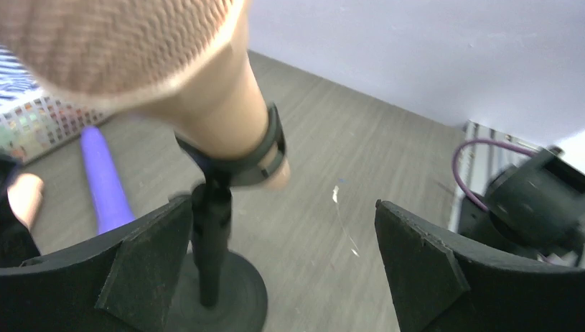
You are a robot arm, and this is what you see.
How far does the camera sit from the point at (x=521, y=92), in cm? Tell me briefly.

From where the picture was taken, the point at (x=521, y=92) is about 53.5 cm away.

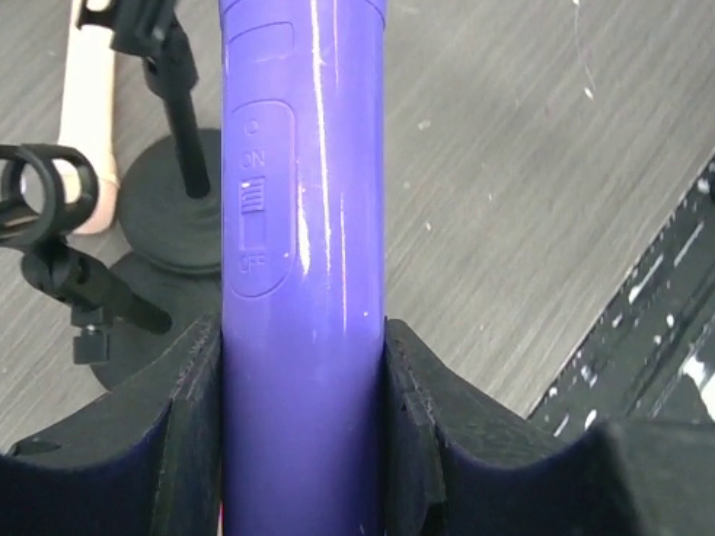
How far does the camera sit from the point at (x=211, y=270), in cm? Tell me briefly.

From where the picture was taken, the point at (x=211, y=270) is about 40.2 cm away.

